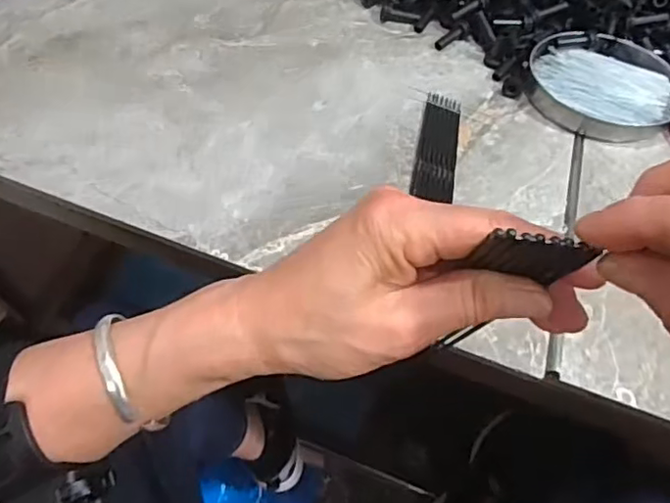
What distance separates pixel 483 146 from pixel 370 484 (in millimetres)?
791

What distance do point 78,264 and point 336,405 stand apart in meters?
0.527

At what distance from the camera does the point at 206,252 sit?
1.376 feet

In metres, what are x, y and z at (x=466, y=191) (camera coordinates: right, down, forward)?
(0.105, -0.051, 0.467)

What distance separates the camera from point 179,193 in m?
0.441

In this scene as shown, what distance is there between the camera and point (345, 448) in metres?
1.070

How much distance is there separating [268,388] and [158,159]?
51.4 centimetres

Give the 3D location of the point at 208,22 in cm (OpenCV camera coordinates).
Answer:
(-12.3, -22.2, 52.5)

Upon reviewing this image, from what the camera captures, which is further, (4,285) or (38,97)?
(4,285)

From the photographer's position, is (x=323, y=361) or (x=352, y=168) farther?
(x=352, y=168)

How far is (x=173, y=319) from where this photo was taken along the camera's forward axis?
244mm

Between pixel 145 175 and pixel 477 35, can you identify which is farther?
pixel 477 35

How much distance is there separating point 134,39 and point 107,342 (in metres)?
0.361

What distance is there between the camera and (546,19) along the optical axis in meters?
0.533

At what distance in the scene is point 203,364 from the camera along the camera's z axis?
0.238 m

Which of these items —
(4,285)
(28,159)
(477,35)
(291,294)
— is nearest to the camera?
(291,294)

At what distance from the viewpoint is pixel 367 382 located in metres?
1.078

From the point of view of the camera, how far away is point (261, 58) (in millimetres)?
513

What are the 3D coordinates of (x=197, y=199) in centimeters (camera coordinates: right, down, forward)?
(-10.8, -4.2, 44.0)

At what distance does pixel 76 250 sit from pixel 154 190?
0.658 meters

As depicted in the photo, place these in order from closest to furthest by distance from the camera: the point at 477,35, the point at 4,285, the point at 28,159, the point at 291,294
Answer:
the point at 291,294, the point at 28,159, the point at 477,35, the point at 4,285

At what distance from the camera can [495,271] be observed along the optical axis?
23.1 centimetres

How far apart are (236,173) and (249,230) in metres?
0.053
